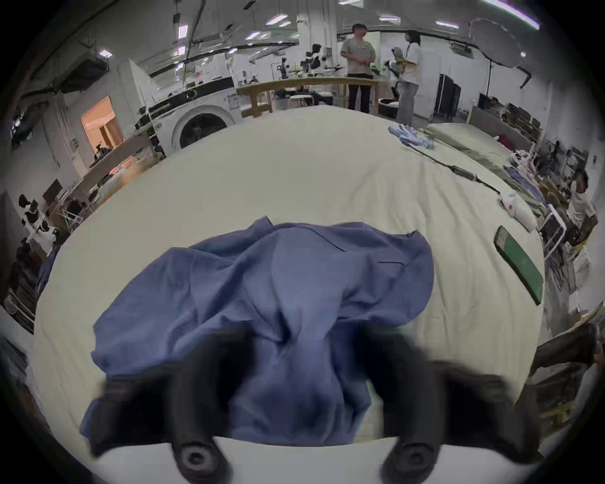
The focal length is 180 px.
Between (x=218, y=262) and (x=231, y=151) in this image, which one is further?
(x=231, y=151)

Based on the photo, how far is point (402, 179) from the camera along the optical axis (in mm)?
297

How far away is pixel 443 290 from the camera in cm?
16.1

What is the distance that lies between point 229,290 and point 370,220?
19.5cm

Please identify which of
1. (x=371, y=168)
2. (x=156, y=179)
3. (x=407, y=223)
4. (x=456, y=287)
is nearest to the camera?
(x=456, y=287)

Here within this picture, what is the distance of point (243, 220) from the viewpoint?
25.2cm

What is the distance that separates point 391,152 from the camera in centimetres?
37.7

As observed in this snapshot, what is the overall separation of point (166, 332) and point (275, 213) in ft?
0.690

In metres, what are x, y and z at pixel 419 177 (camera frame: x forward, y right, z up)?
(0.301, 0.238, 0.133)

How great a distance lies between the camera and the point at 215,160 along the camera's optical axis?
423mm

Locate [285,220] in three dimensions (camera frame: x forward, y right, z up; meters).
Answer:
(0.244, -0.023, 0.030)

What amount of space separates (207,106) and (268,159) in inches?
37.95

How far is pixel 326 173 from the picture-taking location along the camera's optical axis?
31.6 centimetres

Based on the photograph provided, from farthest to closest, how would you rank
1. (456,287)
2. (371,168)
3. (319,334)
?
1. (371,168)
2. (456,287)
3. (319,334)

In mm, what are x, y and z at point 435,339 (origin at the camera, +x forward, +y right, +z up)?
(131, 134, -98)

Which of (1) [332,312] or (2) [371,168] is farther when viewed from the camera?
(2) [371,168]

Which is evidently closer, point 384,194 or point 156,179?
point 384,194

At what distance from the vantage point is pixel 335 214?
0.802 ft

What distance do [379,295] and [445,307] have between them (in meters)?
0.088

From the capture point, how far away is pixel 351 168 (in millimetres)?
325

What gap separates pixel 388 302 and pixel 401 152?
1.334 ft

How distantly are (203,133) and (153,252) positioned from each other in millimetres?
1129

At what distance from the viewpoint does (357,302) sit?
14.7 cm
